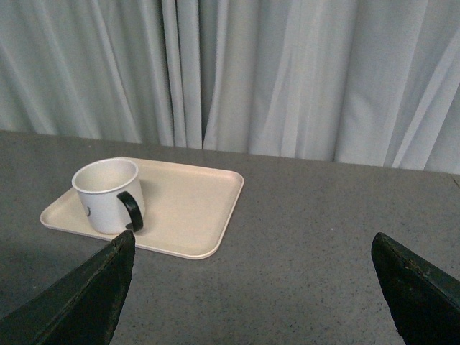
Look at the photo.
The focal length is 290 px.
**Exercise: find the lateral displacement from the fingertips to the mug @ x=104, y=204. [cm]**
18.6 centimetres left to line up with the mug @ x=104, y=204.

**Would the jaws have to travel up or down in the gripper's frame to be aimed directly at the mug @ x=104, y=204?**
To aim directly at the mug @ x=104, y=204, the end effector must shift, in its own frame, down.

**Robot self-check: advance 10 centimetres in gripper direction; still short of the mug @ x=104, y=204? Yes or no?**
yes

